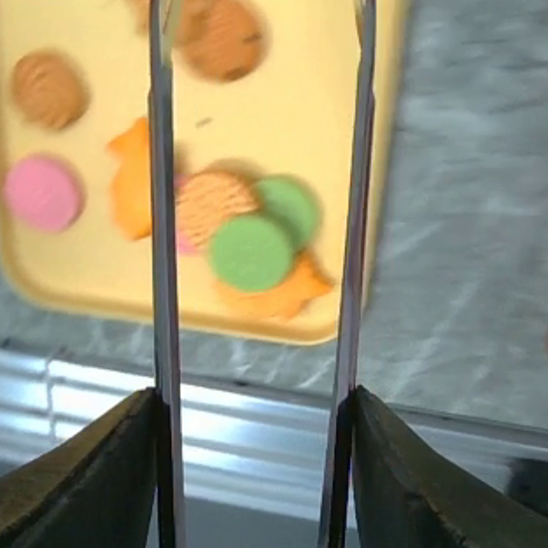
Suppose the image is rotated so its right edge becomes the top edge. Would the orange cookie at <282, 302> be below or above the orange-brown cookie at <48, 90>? above
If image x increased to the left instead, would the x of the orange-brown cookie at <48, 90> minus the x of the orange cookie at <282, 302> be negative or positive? positive
